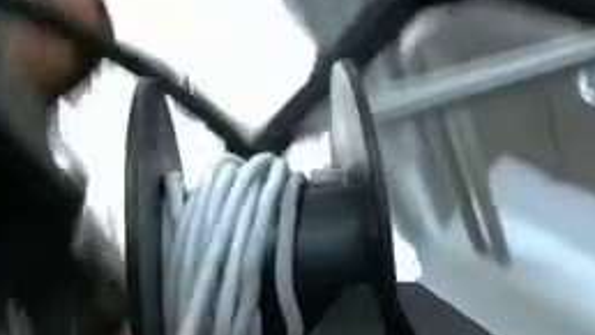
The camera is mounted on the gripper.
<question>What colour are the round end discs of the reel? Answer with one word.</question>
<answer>Black</answer>
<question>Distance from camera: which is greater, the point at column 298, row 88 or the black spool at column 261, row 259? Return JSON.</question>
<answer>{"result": "point at column 298, row 88"}</answer>
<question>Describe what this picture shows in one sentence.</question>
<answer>A blurry close-up of a black spool with pale cord wound around part of it, with dark bars behind it and a bright, out-of-focus background.</answer>
